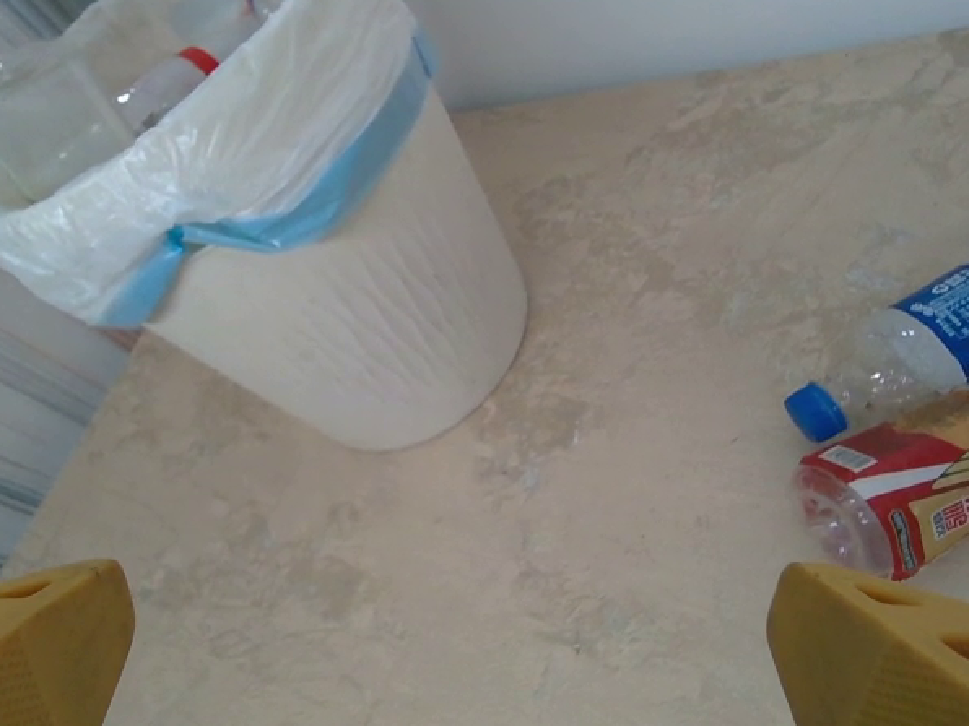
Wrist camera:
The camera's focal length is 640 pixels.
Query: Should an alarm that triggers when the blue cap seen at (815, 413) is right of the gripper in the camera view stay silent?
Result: no
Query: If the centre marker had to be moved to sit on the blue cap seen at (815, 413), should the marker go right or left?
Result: right
